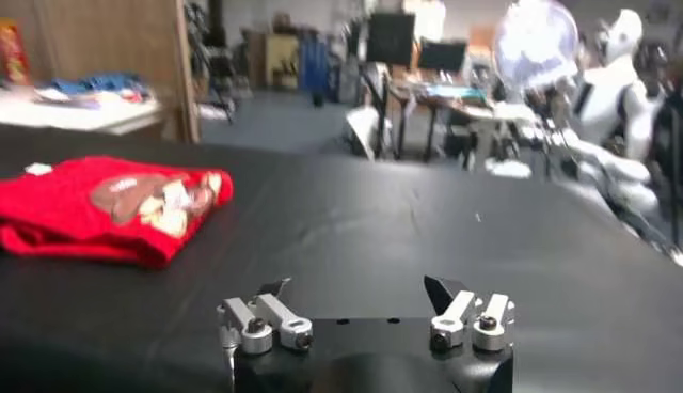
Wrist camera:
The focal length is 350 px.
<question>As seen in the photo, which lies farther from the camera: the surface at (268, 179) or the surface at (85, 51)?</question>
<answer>surface at (85, 51)</answer>
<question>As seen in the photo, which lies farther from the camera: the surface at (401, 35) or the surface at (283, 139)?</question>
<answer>surface at (283, 139)</answer>
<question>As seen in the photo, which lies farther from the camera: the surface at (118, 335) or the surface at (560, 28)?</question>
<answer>surface at (560, 28)</answer>
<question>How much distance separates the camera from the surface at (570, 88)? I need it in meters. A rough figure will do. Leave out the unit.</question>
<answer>1.8</answer>
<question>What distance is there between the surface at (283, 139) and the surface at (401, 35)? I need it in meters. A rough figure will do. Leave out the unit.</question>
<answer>2.1</answer>
